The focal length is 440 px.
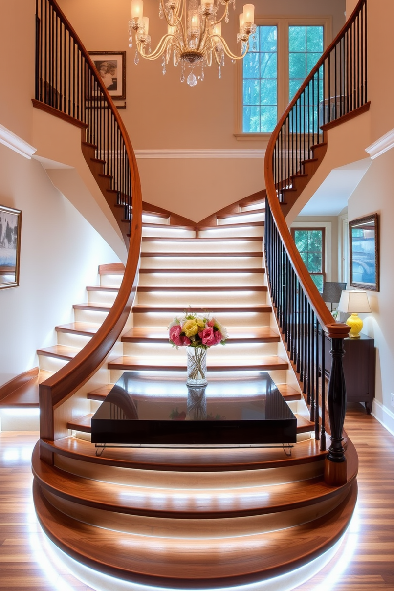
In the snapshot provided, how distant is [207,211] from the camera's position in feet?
22.3

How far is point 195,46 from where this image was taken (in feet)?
13.9

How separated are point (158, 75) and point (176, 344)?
535 cm

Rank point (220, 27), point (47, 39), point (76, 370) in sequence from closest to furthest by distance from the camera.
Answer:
point (76, 370), point (220, 27), point (47, 39)

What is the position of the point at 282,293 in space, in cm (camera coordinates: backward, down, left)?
(-390, -2, -76)

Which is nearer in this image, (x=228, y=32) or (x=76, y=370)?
(x=76, y=370)

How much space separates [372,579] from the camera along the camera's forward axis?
2326 mm

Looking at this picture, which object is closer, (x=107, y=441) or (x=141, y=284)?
(x=107, y=441)

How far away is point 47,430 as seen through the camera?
9.52ft

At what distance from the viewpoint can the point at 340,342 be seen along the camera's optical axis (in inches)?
103

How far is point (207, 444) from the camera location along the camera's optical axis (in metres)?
2.66

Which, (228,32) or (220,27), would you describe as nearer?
(220,27)

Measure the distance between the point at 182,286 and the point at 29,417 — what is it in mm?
1896

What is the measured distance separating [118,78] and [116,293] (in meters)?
3.77

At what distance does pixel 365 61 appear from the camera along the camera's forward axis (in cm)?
468

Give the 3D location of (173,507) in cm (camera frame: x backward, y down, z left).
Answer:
(-247, 116, 13)

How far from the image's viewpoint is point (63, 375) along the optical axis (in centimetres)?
290

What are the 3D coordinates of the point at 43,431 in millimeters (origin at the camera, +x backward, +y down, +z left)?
(-2913, 890, 1008)

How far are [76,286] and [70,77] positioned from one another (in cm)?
256

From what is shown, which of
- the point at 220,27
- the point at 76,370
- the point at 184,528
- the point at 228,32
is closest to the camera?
the point at 184,528

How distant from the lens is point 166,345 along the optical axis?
381 centimetres

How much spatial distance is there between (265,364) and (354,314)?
6.42 ft

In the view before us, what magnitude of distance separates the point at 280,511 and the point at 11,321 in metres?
2.96
